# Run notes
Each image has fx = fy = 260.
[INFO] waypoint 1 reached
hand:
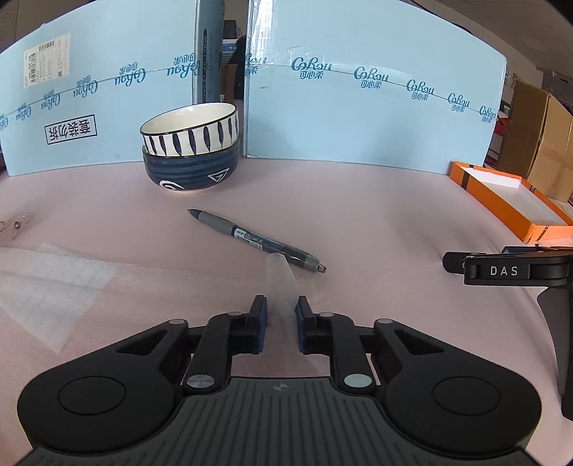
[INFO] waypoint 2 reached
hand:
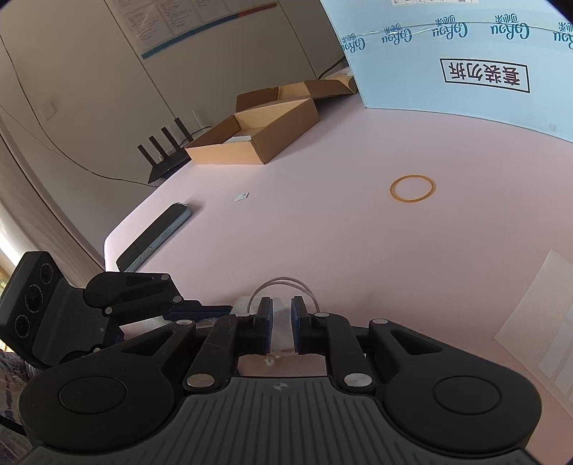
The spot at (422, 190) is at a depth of 223 mm.
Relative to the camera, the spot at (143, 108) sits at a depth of 1310 mm.
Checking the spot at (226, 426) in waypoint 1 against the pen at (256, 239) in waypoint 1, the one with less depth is the spot at (226, 426) in waypoint 1.
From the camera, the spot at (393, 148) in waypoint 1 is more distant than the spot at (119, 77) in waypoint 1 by 107 mm.
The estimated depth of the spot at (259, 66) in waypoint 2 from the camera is 1645 mm.
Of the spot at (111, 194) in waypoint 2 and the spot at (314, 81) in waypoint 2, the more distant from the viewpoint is the spot at (111, 194) in waypoint 2.
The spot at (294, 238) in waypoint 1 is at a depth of 235 mm.
